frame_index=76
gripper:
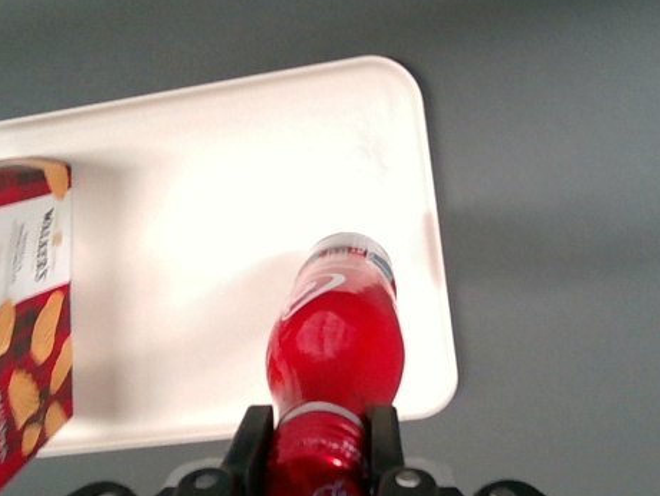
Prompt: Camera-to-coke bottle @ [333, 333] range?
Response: About 16.9 cm from the camera.

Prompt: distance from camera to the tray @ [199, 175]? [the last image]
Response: Its depth is about 39.6 cm.

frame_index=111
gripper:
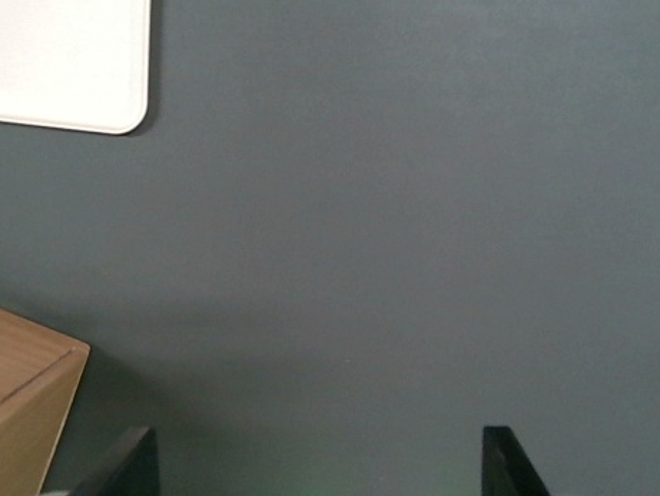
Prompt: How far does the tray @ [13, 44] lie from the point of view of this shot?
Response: 56.4 cm from the camera.

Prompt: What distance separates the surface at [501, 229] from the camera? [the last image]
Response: It's about 58.8 cm away.

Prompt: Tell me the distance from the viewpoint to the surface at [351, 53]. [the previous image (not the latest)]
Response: About 37.0 cm.

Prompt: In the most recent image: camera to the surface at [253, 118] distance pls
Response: It's 57.2 cm away.

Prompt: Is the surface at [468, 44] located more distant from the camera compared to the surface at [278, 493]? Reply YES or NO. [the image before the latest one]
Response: YES.

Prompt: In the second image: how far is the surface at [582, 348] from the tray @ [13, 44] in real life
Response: About 68.6 cm, straight-line.

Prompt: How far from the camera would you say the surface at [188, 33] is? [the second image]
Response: I'd say 55.7 cm.

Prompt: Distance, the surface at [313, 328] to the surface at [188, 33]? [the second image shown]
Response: About 33.6 cm, straight-line.

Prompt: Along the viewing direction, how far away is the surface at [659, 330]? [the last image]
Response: The depth is 60.6 cm.

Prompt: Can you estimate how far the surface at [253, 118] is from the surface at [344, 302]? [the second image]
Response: Around 22.0 cm.

